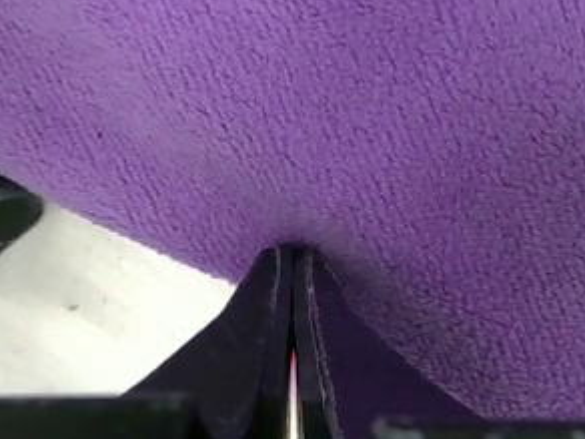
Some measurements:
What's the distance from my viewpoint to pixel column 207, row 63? 12.9 cm
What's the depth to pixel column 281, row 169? 13.4 cm
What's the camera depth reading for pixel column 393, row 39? 11.7 cm
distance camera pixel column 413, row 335 14.1 cm
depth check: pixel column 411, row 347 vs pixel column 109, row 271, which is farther pixel column 109, row 271
